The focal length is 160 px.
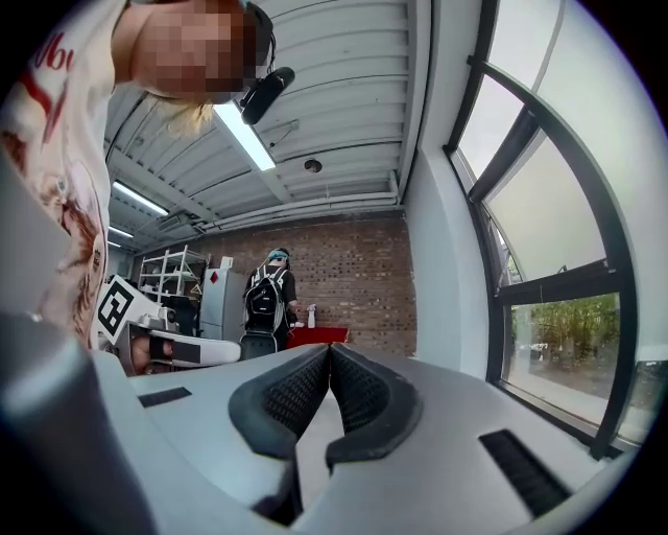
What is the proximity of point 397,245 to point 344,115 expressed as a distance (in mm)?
1795

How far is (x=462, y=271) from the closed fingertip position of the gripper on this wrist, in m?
1.279

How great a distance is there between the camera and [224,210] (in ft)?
9.241

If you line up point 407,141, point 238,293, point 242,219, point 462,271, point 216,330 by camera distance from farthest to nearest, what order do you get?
point 242,219
point 238,293
point 216,330
point 407,141
point 462,271

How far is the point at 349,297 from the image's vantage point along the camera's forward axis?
2.179 meters

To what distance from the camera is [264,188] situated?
236.0cm

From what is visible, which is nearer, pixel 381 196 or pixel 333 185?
pixel 381 196

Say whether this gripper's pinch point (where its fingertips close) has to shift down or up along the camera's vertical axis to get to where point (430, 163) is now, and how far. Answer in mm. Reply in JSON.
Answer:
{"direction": "up", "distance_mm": 995}

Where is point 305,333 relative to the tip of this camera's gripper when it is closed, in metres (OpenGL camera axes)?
(-0.295, -0.768, -1.575)

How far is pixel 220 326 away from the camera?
1.808 metres

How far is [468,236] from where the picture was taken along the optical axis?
39.43 inches

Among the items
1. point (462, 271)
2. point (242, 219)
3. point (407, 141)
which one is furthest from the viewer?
point (242, 219)

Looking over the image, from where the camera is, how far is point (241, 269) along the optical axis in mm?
2643

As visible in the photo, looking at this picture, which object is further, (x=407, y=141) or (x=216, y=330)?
(x=216, y=330)

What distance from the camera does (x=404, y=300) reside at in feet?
6.606

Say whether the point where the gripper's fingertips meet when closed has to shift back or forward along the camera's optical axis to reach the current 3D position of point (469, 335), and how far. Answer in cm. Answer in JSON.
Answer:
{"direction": "forward", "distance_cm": 72.5}

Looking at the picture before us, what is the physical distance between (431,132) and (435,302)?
1660mm

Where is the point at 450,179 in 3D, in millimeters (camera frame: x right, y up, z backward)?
(1085, 753, -1148)

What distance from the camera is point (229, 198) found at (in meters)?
2.470

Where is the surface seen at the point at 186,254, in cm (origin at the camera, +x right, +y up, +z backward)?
(-272.1, 13.0, -232.7)

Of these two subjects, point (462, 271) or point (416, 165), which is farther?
point (416, 165)

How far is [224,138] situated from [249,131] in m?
0.616

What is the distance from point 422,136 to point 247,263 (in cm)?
309.9

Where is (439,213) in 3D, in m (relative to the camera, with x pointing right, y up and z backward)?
(0.934, 0.413, -1.179)

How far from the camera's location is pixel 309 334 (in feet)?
5.425

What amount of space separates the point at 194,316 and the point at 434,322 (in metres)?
3.172

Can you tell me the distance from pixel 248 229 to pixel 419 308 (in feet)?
10.396
